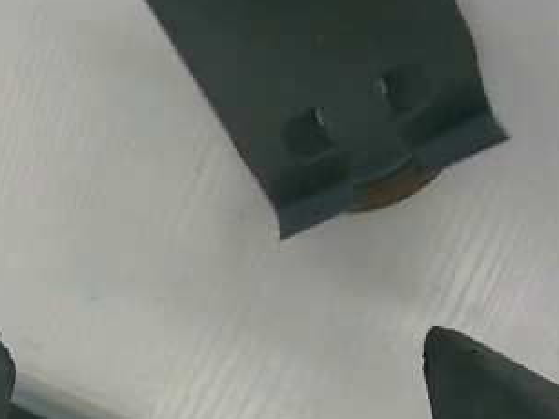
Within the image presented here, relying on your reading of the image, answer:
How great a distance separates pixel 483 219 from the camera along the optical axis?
0.272 meters

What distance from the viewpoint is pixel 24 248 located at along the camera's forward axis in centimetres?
29.3

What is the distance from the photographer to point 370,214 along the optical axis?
276mm

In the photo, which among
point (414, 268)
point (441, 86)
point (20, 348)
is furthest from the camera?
point (20, 348)

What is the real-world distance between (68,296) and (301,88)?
6.06 inches

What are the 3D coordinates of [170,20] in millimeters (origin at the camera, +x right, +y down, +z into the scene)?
(-27, -46, 178)

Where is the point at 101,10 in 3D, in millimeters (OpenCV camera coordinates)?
(-70, -78, 280)

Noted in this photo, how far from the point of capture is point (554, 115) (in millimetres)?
266

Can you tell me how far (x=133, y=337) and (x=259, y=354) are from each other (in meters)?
0.053

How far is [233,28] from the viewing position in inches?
7.10

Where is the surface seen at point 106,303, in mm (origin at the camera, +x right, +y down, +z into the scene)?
(-73, 39, 292)

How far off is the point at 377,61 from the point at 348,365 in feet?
0.445

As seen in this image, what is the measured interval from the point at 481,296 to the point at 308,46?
0.135 m

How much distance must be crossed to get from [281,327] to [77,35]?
0.142m

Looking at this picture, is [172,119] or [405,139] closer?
[405,139]

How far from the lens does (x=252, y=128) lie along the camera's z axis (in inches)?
7.79

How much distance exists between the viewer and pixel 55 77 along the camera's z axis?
28.5cm

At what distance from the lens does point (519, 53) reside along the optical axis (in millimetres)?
266

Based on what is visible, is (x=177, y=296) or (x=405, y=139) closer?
(x=405, y=139)

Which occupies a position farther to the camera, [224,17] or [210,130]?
[210,130]

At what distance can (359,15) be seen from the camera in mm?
184

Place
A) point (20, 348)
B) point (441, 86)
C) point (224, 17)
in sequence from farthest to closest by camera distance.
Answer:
point (20, 348) → point (441, 86) → point (224, 17)

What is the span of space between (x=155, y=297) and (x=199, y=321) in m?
0.021
